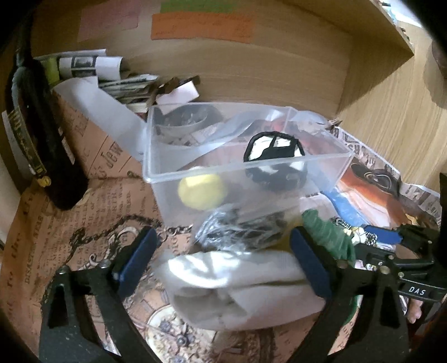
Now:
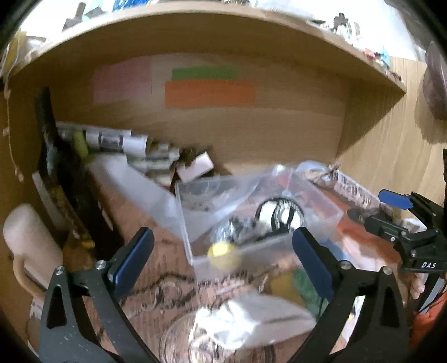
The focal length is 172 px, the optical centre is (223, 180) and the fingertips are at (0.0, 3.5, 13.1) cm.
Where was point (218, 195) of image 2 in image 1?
[202, 129]
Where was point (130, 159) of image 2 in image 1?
[103, 84]
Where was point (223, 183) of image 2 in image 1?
[210, 116]
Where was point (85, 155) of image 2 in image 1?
[55, 80]
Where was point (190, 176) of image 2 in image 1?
[171, 106]
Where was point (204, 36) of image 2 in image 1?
out of view
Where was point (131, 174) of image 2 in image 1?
[101, 97]
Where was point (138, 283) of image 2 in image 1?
[92, 229]
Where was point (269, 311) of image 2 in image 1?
[261, 268]
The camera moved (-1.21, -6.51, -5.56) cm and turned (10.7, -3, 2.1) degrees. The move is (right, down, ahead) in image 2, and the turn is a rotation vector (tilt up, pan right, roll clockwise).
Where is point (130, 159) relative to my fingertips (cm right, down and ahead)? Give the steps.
In image 1: (103, 84)
Lens distortion: too large to triangulate
Depth ≈ 26.2 cm
Right of the camera ≈ -15.9 cm
Down from the camera ≈ -3.6 cm
From the fingertips = (right, down, depth) - fingertips = (-15.9, -3.6, 26.2) - (0.0, 3.5, 13.1) = (-15.9, -7.1, 13.1) cm
Between the fingers? no
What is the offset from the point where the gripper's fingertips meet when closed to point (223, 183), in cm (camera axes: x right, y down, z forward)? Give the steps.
In image 1: (210, 116)
Lens distortion: too large to triangulate
Depth ≈ 33.0 cm
Right of the camera = (x - centre x) · depth / focal length = (223 - 223) · 33.0 / 172 = 0.0 cm
Down from the camera = (y - centre y) · depth / focal length = (183 - 180) · 33.0 / 172 = 0.6 cm
From the fingertips = (right, down, depth) - fingertips = (0.0, 0.6, 33.0) - (0.0, 3.5, 13.1) = (0.0, -2.9, 19.9) cm
Between the fingers? no
